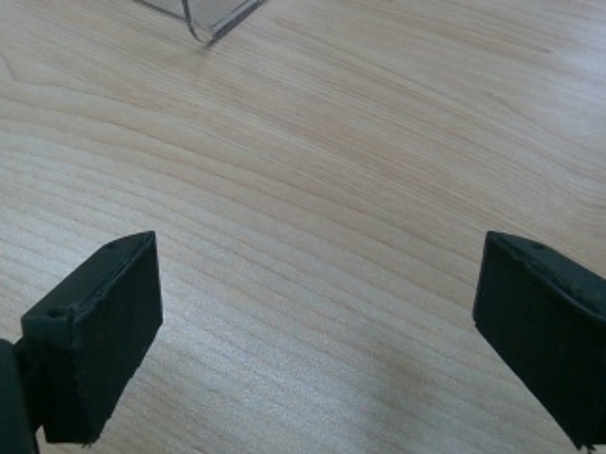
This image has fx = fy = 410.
How far does pixel <531, 373> lie from the point of view of this shot? 8.2 centimeters
Where along the depth axis is pixel <294, 318>, counting from the camera? 12.9 centimeters
Pixel <243, 80> or pixel <595, 341>: which one is nearer the camera? pixel <595, 341>
40 centimeters — is pixel <595, 246> closer than that to the camera? True or false? true
What's the range from the camera to pixel <480, 358>? 13.0 centimeters
